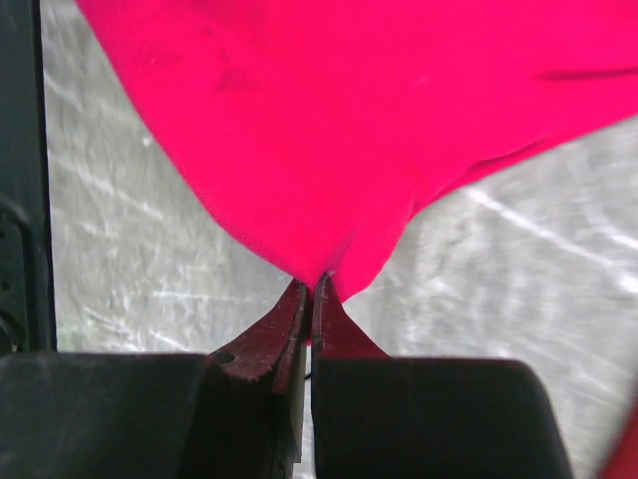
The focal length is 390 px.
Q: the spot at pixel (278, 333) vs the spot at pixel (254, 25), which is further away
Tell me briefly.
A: The farther one is the spot at pixel (254, 25).
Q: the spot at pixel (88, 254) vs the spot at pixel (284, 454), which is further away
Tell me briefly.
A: The farther one is the spot at pixel (88, 254).
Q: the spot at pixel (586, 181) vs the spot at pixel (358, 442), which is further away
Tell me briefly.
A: The farther one is the spot at pixel (586, 181).
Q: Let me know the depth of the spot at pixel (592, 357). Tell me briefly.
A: Roughly 297 millimetres from the viewpoint.
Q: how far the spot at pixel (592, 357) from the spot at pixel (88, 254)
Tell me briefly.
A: Somewhere around 393 millimetres.
